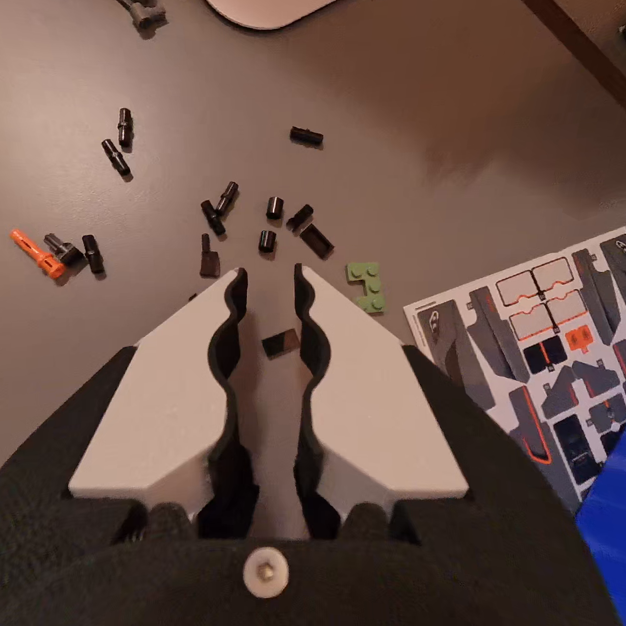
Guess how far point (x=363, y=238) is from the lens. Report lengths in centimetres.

About 19.4 centimetres

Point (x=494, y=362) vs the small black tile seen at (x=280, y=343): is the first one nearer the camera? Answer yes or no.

No

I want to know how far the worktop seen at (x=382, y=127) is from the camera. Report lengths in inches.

About 8.1 inches

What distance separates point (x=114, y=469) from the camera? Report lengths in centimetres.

About 6.3 centimetres

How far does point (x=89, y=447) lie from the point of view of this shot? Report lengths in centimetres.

About 6.6 centimetres

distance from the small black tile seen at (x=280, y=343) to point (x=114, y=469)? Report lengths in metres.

About 0.111 metres

